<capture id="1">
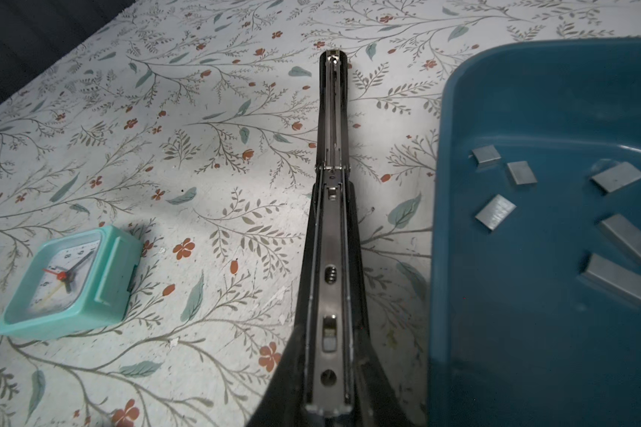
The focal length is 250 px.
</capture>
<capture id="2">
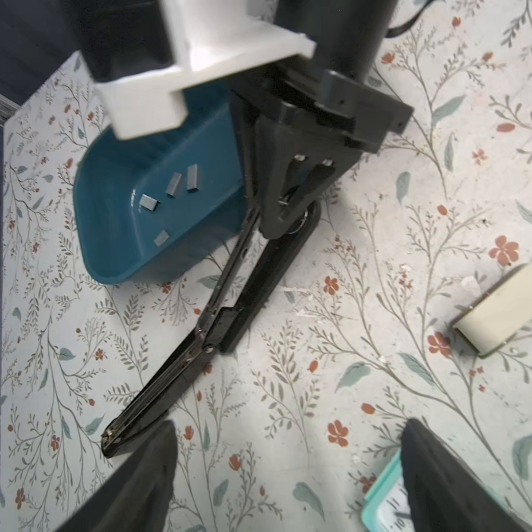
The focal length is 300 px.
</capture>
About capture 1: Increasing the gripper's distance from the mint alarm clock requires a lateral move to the right.
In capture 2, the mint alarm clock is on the right.
